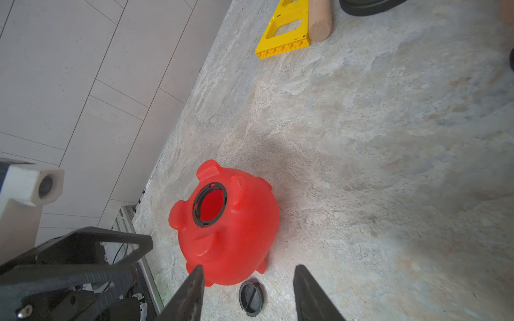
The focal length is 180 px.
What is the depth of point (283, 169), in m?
0.25
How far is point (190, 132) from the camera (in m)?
0.43
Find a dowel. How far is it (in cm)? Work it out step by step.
Pixel: (320, 19)
Opposite edges: (308, 21), (332, 21)
Apparent size = 332 - 308 = 24 px
Real size ~ 3.1 cm
Distance from the camera = focal length * real size / apparent size = 180 * 3.1 / 24 = 23.2 cm
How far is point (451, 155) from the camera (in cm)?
15.6
